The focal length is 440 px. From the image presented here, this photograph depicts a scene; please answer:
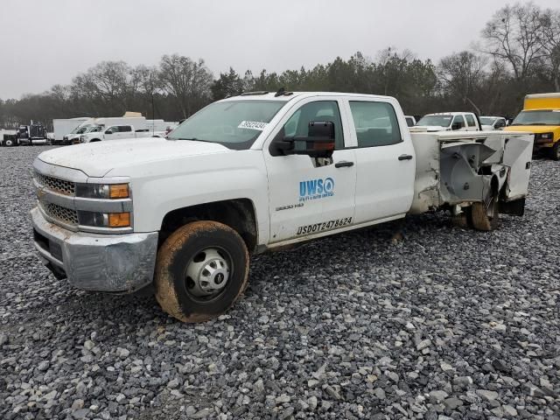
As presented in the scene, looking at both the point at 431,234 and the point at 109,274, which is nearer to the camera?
the point at 109,274

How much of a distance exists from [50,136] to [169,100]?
1219 inches

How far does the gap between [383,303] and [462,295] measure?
83cm

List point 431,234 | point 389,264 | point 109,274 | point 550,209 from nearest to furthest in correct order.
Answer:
point 109,274 → point 389,264 → point 431,234 → point 550,209

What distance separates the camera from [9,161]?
2053 centimetres

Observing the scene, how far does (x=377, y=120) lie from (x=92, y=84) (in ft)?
268

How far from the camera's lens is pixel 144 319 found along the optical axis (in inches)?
149

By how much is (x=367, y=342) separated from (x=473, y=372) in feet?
2.52

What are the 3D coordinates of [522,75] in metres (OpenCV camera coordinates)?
(30.71, -16.99, 55.19)

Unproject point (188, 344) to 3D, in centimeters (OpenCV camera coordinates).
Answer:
(-71, 104, 339)

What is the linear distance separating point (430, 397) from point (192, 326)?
1902mm

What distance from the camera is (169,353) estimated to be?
3.27 meters

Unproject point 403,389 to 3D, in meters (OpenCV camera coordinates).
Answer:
(0.81, 1.17, 2.84)

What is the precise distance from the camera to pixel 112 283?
3174mm

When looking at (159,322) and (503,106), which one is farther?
(503,106)

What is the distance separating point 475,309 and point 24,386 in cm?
363

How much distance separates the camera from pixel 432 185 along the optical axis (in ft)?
18.6

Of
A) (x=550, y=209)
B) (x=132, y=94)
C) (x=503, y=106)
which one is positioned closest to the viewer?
(x=550, y=209)

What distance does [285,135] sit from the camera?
412 cm

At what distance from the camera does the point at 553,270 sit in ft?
15.9

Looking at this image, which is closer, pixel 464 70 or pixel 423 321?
pixel 423 321

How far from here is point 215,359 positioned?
126 inches

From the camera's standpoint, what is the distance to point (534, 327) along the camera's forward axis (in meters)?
3.59
